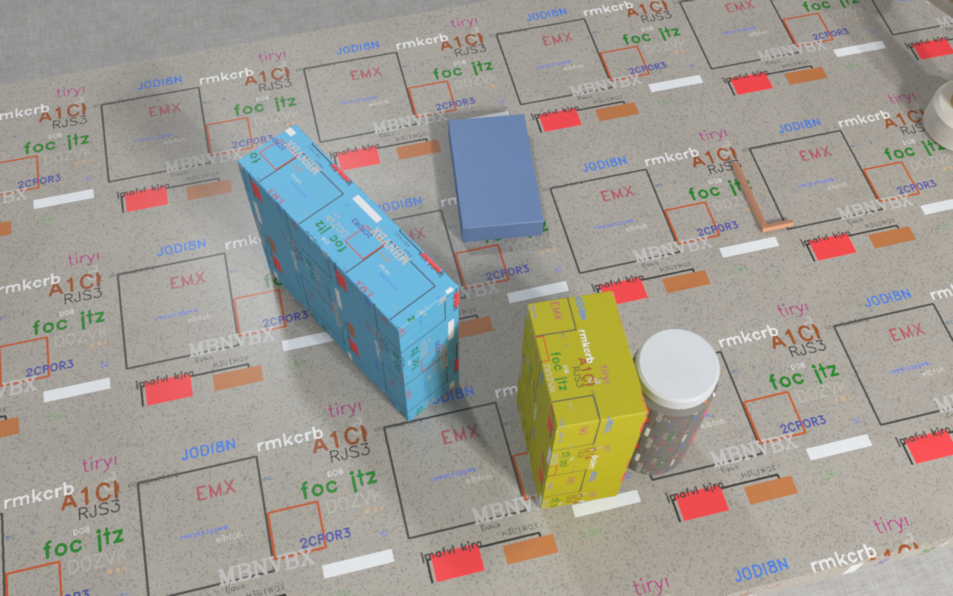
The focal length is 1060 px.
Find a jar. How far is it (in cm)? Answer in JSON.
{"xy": [672, 396], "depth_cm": 75.1}
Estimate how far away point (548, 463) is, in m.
0.78
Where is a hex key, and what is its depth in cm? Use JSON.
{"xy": [755, 205], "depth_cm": 100.5}
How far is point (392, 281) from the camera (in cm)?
77.3
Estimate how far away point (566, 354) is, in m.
0.74
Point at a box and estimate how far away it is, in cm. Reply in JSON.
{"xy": [354, 271], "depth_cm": 77.7}
